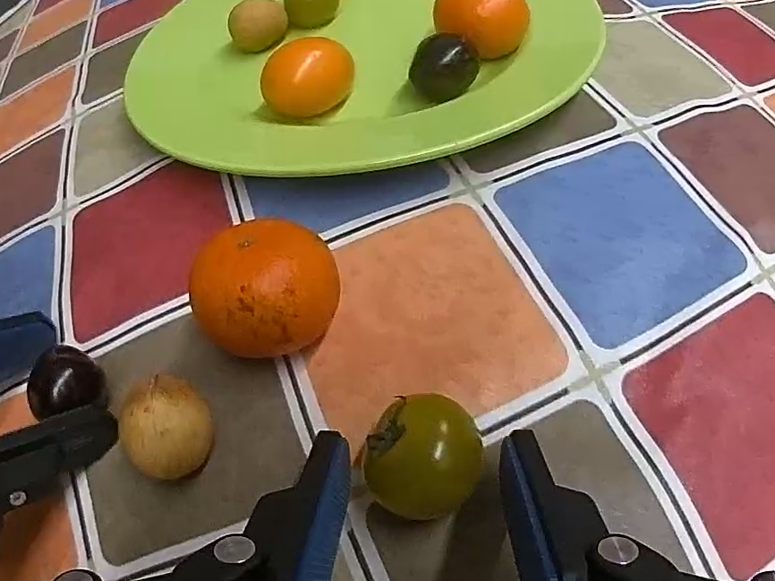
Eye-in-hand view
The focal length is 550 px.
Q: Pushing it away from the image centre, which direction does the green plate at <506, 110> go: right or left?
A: Right.
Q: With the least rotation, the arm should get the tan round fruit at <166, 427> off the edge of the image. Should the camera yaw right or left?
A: Right.
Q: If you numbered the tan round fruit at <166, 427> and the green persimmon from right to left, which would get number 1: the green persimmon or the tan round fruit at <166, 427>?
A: The green persimmon.
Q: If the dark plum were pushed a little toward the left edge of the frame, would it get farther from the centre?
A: Yes.
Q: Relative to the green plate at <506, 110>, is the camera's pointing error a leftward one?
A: Yes.
